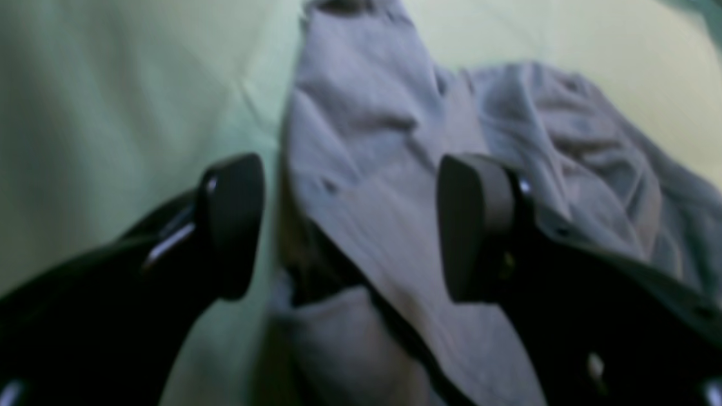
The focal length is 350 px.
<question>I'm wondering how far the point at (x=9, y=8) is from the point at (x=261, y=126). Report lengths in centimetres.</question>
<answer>Somewhere around 16.4 centimeters.</answer>
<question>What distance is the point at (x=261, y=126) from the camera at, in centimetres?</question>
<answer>I'd say 22.0 centimeters.</answer>
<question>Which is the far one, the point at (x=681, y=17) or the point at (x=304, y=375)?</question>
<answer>The point at (x=681, y=17) is more distant.</answer>
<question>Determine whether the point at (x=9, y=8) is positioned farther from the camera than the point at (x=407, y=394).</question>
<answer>yes</answer>
